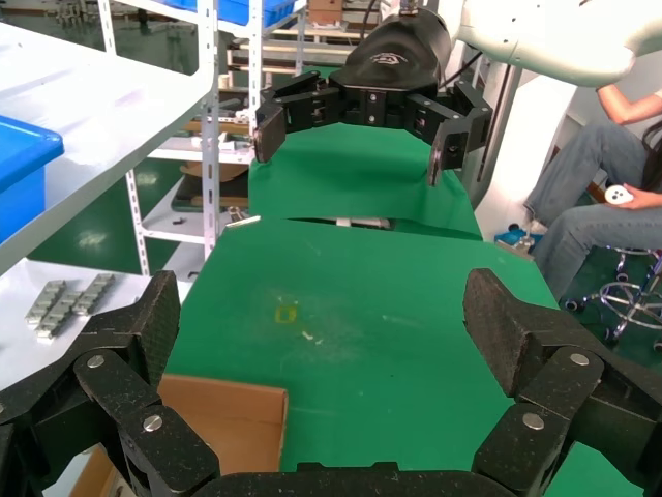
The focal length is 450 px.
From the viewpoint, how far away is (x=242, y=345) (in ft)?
2.05

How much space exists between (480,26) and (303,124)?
0.36m

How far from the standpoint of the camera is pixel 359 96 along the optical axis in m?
0.32

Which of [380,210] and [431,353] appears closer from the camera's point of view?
[431,353]

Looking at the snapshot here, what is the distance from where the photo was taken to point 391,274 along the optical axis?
2.704 ft

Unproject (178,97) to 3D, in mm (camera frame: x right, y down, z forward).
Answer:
(-230, -226, 659)

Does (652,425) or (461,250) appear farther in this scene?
(461,250)

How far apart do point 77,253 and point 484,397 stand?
1970 millimetres

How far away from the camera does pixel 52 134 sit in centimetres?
34.1

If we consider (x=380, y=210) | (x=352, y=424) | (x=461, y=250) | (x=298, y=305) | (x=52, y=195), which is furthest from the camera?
(x=380, y=210)

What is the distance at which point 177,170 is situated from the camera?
2.81 metres

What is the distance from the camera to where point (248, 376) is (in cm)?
58.0

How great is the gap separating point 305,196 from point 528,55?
0.95m

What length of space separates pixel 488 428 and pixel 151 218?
1.56 m

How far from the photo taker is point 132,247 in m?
2.08

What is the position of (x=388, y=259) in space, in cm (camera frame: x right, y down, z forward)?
(10.6, 2.1, 86.8)

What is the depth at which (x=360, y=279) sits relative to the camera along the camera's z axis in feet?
2.63

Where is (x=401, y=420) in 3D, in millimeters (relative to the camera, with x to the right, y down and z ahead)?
(85, 211, 557)

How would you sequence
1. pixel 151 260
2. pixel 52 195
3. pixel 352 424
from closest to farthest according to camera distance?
1. pixel 52 195
2. pixel 352 424
3. pixel 151 260

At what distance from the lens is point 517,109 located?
67.60 inches

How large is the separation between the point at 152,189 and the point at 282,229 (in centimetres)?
192.0

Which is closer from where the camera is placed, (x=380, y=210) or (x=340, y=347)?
(x=340, y=347)

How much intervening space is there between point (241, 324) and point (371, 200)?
917 mm
